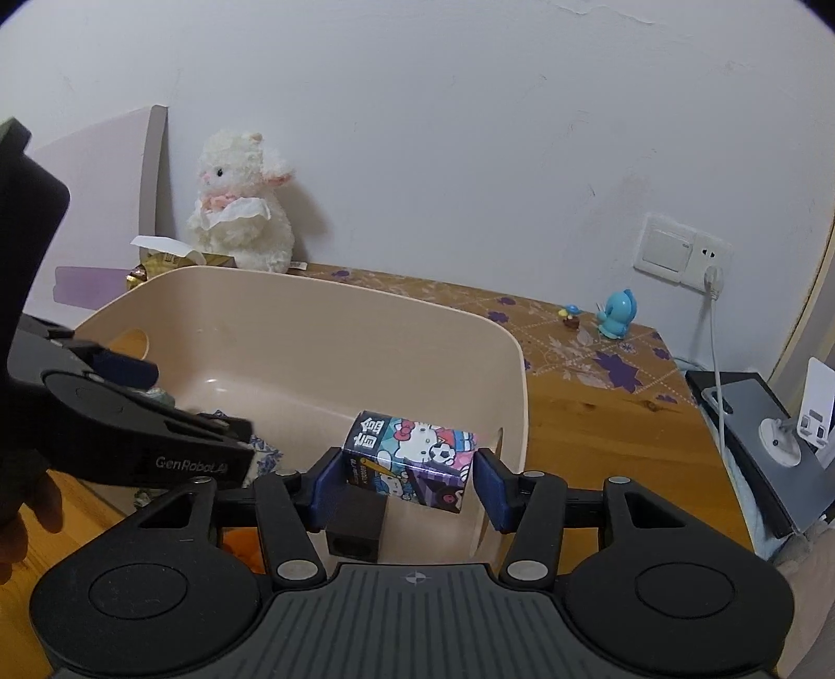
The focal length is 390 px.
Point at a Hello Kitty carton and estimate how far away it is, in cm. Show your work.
Pixel: (413, 460)
Edge pixels: (344, 444), (468, 474)
Size in the image = sqrt((468 - 344)^2 + (474 - 444)^2) = 128 px
Actual size: about 4.5 cm
Depth = focal length * actual size / size in the image = 390 * 4.5 / 128 = 13.7 cm
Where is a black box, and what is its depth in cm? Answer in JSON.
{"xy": [355, 528], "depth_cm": 21.1}
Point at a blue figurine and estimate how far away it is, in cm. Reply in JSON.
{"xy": [619, 314], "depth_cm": 46.9}
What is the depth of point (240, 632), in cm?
4.1
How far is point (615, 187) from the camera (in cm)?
44.0
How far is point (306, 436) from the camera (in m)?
0.301
